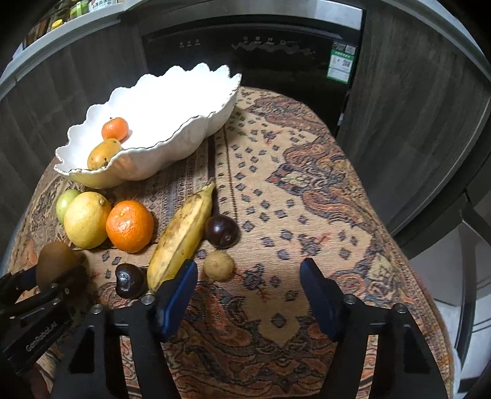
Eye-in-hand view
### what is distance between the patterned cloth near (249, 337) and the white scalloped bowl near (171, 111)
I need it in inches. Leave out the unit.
12.8

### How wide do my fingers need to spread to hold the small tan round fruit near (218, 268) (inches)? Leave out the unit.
0.9

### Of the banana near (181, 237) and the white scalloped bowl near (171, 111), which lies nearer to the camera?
banana

